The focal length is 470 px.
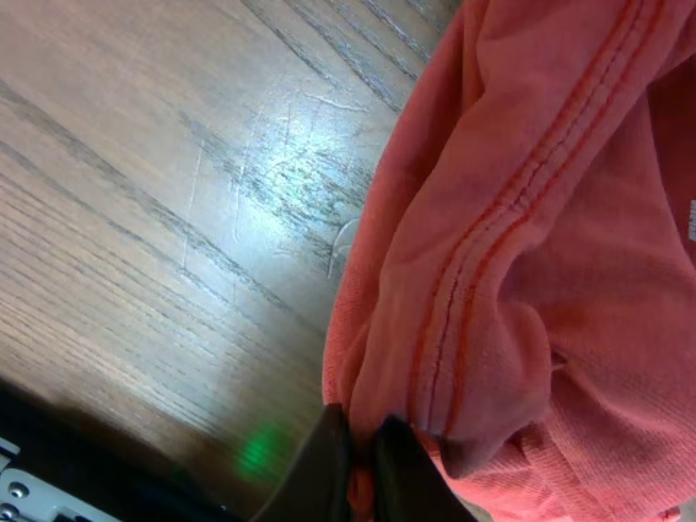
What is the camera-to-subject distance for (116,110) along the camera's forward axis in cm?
15.4

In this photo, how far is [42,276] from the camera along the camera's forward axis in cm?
19.1

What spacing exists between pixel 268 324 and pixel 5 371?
138 mm

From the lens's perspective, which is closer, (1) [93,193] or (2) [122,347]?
(1) [93,193]

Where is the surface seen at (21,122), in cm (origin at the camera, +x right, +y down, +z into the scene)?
(-11.1, -4.7, 16.1)

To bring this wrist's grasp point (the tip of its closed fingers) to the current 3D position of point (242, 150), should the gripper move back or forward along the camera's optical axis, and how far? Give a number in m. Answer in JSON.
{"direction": "forward", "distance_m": 0.058}

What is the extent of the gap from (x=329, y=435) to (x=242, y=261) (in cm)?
10.6

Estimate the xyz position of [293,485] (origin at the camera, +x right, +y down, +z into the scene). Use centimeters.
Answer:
(-0.7, 2.9, 6.2)

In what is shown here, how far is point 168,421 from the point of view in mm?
220

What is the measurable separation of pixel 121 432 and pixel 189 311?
90 mm

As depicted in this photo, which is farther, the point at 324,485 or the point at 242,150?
the point at 242,150

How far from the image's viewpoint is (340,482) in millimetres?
65

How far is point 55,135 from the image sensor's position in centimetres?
16.1

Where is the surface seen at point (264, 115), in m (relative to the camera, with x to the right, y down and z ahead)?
(-0.026, -0.045, 0.146)

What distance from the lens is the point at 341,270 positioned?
167 millimetres

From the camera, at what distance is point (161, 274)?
181 millimetres

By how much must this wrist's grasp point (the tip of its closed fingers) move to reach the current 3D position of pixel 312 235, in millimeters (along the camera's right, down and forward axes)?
(-14, -43, 68)

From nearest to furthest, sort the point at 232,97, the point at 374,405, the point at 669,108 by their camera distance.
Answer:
the point at 374,405, the point at 669,108, the point at 232,97

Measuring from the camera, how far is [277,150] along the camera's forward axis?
0.495 feet

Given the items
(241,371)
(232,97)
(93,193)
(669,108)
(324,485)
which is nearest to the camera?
(324,485)

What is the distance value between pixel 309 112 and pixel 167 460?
0.19m

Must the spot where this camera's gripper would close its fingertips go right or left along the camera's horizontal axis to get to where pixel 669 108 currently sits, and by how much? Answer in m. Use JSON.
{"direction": "right", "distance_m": 0.085}

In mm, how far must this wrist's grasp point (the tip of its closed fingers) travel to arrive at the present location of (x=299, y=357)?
96

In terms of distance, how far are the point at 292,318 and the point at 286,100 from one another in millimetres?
80

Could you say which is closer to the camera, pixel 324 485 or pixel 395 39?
pixel 324 485

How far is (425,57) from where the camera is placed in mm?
131

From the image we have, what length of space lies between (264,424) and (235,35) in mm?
156
